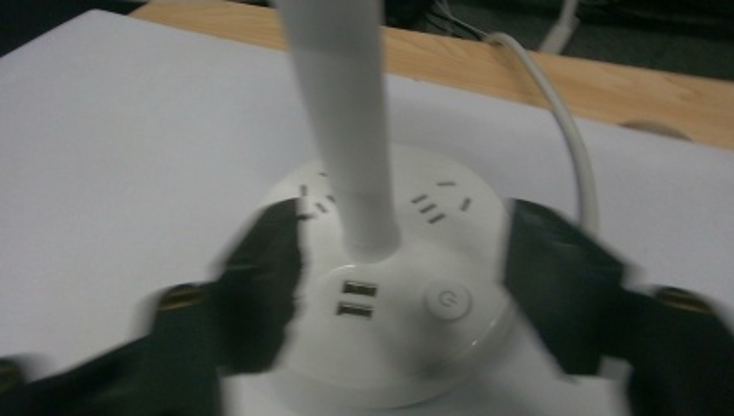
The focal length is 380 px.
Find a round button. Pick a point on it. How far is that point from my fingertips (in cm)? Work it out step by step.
Where the fingertips would meet: at (396, 229), depth ≈ 11.2 cm
Round button: at (447, 293), depth ≈ 13.5 cm
Ahead = object depth − fingertip depth = 13.5 − 11.2 = 2.3 cm
Right of the fingertips ≈ 2.0 cm
Down from the fingertips ≈ 2.4 cm
Total distance = √(ahead² + right² + down²) = √(2.3² + 2.0² + 2.4²) = 3.9 cm
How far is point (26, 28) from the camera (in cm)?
44.0
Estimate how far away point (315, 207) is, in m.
0.168
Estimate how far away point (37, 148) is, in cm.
26.9
